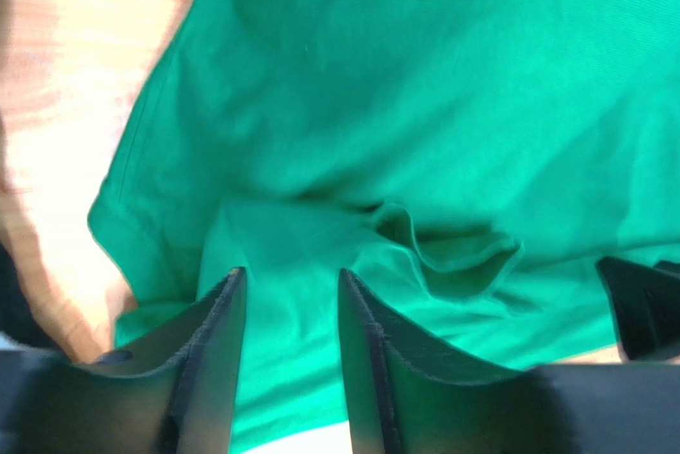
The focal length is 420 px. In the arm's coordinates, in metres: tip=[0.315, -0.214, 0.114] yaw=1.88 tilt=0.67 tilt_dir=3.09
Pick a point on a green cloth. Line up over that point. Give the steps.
Green cloth: at (434, 141)
Spot straight below the gripper: (247, 218)
Error right in the image ~ 0.115 m
Error up in the image ~ 0.044 m
Image right, in the arm's axes = (cos(yaw), sin(yaw)) = (cos(1.88), sin(1.88)) = (-0.304, 0.953)
Image up, in the arm's axes = (-sin(yaw), cos(yaw)) = (-0.953, -0.304)
Move = error right * image right + error up * image up = 0.115 * (-0.304, 0.953) + 0.044 * (-0.953, -0.304) = (-0.077, 0.096) m
Goal = tip + move = (0.315, -0.214) + (-0.077, 0.096) = (0.238, -0.118) m
Distance to move = sqrt((-0.077)**2 + 0.096**2) = 0.123 m
Lined up before moving (within 0.02 m)? 0.123 >= 0.02, so no
